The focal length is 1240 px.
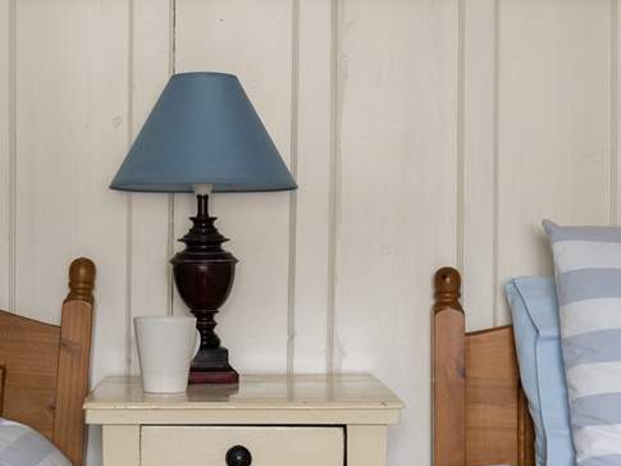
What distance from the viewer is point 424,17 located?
2.17m

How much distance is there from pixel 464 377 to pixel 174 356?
522 mm

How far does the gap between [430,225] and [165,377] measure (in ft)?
1.90

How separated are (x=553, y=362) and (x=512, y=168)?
37 cm

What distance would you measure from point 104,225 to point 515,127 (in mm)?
733

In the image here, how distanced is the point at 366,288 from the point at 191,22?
21.7 inches

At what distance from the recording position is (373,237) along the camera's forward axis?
2.16 metres

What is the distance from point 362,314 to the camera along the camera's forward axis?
2.15m

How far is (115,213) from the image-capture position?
213 centimetres

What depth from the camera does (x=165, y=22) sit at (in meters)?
2.13

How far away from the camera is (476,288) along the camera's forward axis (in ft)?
7.12

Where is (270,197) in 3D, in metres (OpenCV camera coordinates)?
(-0.07, -0.06, 2.15)

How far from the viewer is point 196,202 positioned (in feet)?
6.79

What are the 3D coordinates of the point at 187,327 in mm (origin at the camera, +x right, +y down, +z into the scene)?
(-184, 141, 1847)

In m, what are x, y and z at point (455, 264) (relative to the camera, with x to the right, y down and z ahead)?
(0.25, 0.05, 2.17)

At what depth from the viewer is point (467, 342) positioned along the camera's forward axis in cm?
210

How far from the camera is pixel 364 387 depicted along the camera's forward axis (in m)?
1.96

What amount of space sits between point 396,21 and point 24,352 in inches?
33.6
